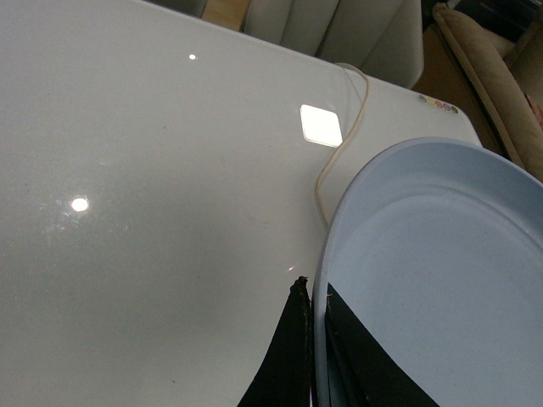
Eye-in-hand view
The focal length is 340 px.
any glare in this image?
Yes, bright light reflections show up on the shiny tabletop.
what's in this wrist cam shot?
A black gripper is at the rim of a pale plate over a glossy white table, with a light-coloured cord on the table and chairs and a brown cushioned seat behind it.
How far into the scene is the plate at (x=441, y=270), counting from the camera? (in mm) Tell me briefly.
The plate at (x=441, y=270) sits about 147 millimetres away.
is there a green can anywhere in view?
No, there's no green can in view.
